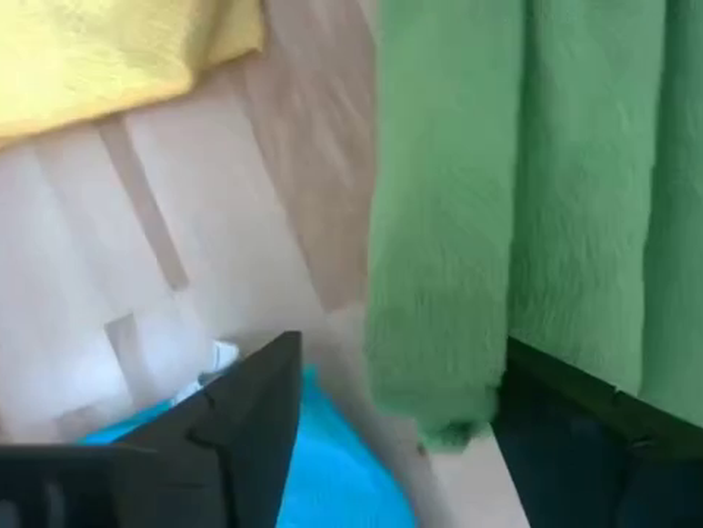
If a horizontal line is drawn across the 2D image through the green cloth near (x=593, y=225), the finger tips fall below it.
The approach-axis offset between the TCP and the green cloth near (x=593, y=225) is 1.0 cm.
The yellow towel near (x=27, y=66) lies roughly 16.3 cm from the fingertips.
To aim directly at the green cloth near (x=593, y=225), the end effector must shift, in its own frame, up.
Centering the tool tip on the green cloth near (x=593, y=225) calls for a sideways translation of 4.7 cm to the right.
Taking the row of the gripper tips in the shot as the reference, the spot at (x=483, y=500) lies below it.
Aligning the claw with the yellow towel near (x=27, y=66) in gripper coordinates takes 12.4 cm to the left and 6.3 cm up.
